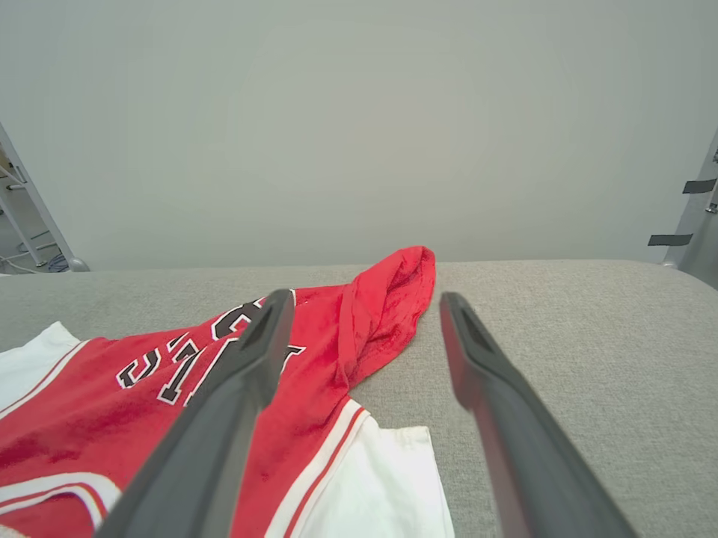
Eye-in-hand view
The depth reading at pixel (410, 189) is 61.2 cm.
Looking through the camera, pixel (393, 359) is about 31.1 cm away.
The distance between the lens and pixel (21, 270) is 133.1 cm.
